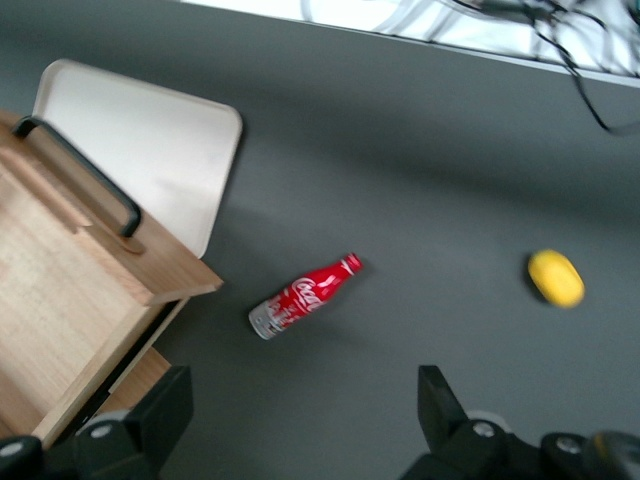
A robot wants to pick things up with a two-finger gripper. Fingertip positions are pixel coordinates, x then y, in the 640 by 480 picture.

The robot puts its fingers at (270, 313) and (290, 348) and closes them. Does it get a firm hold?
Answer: No

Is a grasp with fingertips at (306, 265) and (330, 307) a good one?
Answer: Yes

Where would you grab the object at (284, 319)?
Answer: [[296, 273], [321, 312]]

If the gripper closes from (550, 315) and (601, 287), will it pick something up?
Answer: No

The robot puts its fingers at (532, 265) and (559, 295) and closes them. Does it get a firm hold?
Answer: No

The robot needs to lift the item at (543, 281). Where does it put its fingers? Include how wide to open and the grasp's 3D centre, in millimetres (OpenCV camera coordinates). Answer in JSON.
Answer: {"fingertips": [[528, 289], [574, 264]], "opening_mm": 71, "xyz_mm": [323, 52, 544]}

